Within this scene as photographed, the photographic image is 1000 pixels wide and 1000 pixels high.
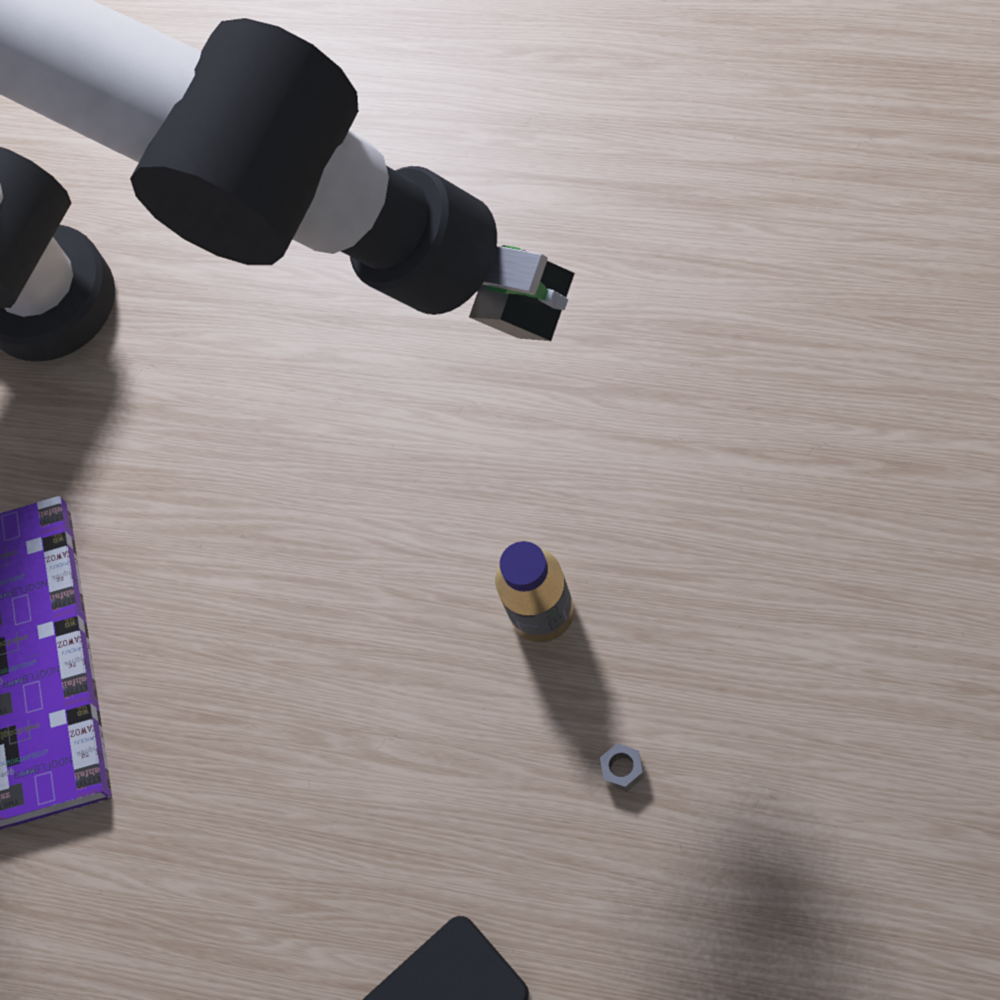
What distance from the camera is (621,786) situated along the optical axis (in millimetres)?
1174

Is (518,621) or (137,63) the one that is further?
(518,621)

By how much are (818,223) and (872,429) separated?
17.2 centimetres

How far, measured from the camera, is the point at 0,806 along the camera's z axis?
4.029 feet

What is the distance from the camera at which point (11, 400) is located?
1381 millimetres

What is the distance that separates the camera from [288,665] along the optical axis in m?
1.257

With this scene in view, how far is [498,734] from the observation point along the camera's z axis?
1.212m

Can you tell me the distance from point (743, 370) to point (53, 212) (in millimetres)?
509

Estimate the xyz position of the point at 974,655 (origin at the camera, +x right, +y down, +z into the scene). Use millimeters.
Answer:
(310, 102, 1182)

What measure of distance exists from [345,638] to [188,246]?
359 mm

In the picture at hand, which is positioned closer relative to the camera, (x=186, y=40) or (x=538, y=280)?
(x=538, y=280)

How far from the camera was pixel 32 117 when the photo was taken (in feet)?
4.884

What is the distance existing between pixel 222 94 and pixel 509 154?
22.51 inches

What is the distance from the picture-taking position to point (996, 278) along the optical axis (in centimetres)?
128.9

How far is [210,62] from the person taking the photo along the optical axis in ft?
2.828

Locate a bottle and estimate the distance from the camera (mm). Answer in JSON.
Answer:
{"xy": [534, 592], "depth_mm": 1168}

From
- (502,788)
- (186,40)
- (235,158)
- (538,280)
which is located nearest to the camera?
(235,158)

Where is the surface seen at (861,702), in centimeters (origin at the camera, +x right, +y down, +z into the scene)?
(23.6, 13.2, 118.1)
